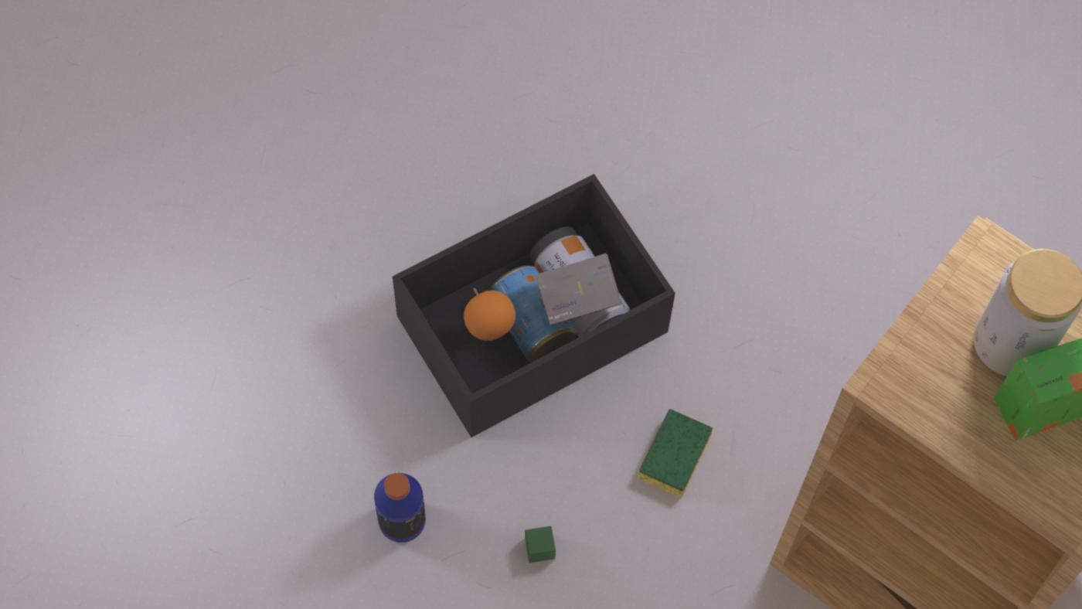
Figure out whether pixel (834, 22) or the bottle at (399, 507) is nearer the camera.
The bottle at (399, 507).
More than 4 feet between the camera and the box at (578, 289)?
Yes.
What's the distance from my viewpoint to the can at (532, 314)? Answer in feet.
8.0 feet.
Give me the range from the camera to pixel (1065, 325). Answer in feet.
5.8 feet.
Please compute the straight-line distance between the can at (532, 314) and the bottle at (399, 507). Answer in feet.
1.0 feet.
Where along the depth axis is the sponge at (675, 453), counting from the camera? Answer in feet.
7.9 feet.
